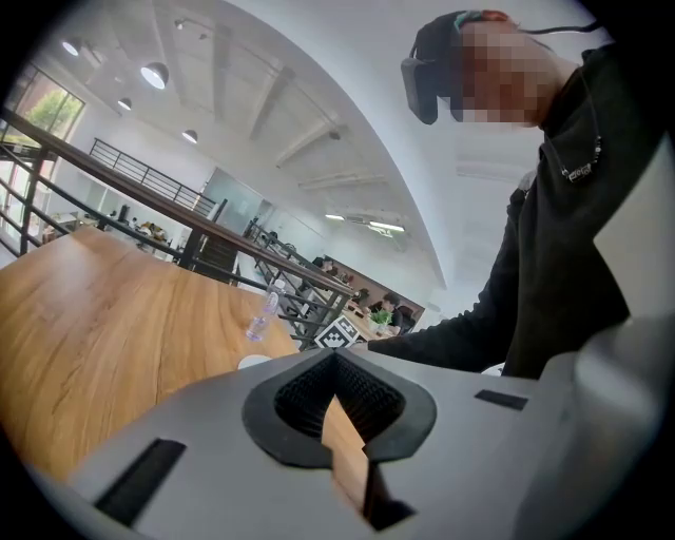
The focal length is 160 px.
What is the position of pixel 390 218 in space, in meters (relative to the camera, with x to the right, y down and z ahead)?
(1.555, -1.394, 4.167)

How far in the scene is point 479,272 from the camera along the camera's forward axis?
3.067m

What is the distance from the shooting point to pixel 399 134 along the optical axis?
1041 mm

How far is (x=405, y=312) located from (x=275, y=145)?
558.6 cm

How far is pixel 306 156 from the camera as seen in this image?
12.816ft

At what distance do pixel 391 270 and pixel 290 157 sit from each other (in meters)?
4.758

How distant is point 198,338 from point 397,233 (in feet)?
16.294

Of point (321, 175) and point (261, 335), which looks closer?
point (261, 335)

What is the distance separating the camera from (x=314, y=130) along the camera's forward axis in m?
2.865

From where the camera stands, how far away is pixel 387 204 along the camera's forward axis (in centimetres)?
398.7

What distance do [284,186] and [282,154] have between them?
4.498 feet

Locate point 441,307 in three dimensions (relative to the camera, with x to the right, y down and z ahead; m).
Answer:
(2.619, 0.945, 3.428)

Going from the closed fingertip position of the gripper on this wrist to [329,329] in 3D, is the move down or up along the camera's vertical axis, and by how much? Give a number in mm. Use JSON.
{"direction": "down", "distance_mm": 77}

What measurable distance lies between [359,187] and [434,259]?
2787 mm

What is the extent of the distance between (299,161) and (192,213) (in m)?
4.807

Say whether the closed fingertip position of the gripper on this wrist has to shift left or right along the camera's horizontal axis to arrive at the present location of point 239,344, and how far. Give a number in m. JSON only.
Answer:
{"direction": "left", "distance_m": 0.302}

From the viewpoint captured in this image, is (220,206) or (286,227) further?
(286,227)

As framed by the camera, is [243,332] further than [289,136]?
No

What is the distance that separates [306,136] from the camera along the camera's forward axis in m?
3.145

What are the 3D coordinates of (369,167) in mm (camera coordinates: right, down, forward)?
(773, -2251, 3120)

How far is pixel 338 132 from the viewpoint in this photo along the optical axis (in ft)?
6.340

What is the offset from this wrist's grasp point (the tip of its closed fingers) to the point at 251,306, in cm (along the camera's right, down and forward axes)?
(-39.3, 12.1, 57.1)

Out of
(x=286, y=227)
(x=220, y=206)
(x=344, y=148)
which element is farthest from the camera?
(x=286, y=227)

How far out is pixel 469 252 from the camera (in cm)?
331.7

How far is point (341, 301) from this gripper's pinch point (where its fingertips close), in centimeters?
133.3

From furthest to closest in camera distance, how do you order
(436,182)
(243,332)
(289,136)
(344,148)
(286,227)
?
1. (286,227)
2. (289,136)
3. (344,148)
4. (436,182)
5. (243,332)

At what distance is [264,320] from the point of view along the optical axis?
48.1 cm
